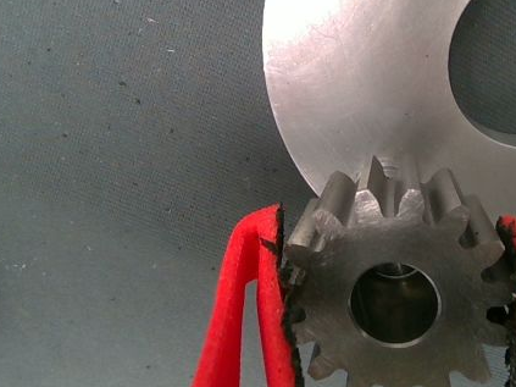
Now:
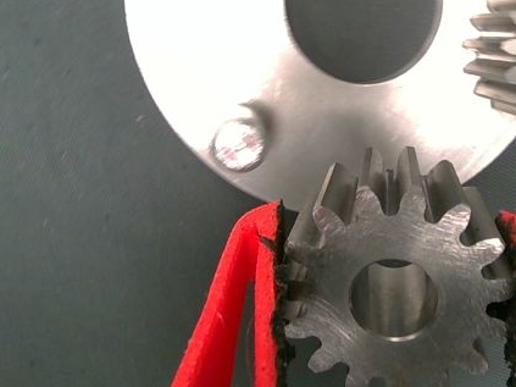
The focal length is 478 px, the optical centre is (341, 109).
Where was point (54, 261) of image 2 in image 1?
[170, 291]
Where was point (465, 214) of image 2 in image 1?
on the gripper
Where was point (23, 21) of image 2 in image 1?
[130, 68]
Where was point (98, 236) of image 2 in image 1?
[211, 274]
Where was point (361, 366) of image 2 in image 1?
moved
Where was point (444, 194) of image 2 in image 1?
on the gripper
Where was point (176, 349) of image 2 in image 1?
hidden
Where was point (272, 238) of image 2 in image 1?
on the gripper
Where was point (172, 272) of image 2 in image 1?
hidden
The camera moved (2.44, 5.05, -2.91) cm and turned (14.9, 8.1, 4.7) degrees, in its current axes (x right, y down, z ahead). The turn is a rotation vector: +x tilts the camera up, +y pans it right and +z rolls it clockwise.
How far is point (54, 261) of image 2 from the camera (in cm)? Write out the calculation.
Match in image 1: (170, 291)
Lens distortion: small
With the camera's turn undone = (170, 291) rotated by (-14.9, -8.1, -4.7) degrees = (78, 494)
Disparity in y = 494 - 261 = 233 px
Pixels from centre = 494 - 109 = 385 px
Depth = (focal length * move down - pixels from centre * move ahead) / disparity = (478 * 5.05 - 385 * (-2.91)) / 233 = (2413.9 - (-1120.35)) / 233 = 3534.25 / 233 = 15.2 cm
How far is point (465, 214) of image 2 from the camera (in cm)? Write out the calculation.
Match in image 1: it moves with the camera, so can't triangulate
Estimated depth ≈ 7.7 cm
